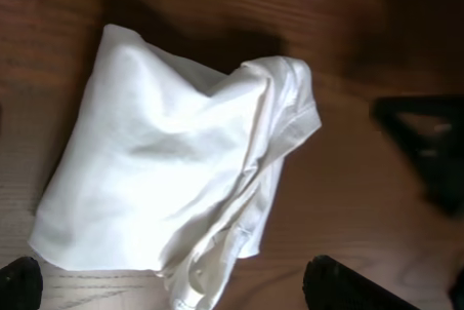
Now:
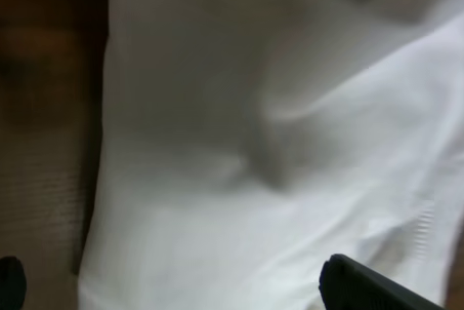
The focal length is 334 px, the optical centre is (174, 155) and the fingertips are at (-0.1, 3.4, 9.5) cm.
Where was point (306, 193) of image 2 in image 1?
[179, 173]
